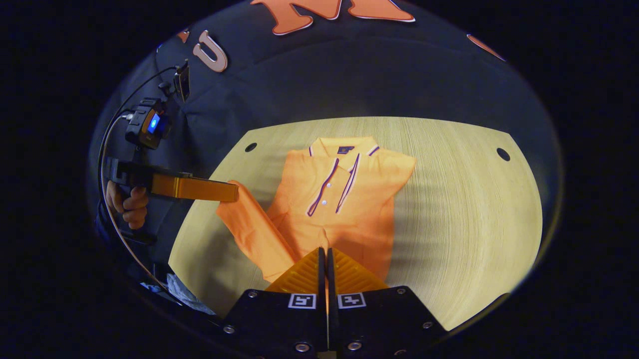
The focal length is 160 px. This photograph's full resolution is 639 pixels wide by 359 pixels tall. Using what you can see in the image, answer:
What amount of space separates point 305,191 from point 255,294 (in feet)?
0.868

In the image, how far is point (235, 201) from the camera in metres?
0.229

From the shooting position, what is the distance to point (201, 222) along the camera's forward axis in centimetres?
37.6

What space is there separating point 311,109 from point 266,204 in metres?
0.393

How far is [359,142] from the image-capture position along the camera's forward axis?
0.385m

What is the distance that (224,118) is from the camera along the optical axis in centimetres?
62.6

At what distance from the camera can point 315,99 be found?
0.458m

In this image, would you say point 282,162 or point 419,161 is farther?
point 282,162

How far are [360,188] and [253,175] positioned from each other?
30.4 centimetres

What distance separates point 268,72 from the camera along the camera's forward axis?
37.8 cm

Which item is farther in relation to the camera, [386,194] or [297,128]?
[297,128]

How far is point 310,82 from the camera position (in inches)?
15.48

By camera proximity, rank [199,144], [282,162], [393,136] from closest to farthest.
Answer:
1. [393,136]
2. [282,162]
3. [199,144]

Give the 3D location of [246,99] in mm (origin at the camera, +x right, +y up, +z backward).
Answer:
(-297, 383, -514)

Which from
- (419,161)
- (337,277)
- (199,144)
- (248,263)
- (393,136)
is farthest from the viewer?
(199,144)

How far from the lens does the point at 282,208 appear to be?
0.301 meters

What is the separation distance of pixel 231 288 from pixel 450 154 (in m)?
0.586

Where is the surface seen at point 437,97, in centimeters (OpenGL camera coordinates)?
(32.1, 27.0, -28.9)

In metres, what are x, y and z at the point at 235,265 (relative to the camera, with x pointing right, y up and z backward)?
(-0.176, -0.192, -0.256)

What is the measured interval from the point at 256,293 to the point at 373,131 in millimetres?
463

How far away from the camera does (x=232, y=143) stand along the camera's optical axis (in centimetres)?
75.2

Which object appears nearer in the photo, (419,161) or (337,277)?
(337,277)

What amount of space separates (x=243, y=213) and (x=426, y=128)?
502 millimetres
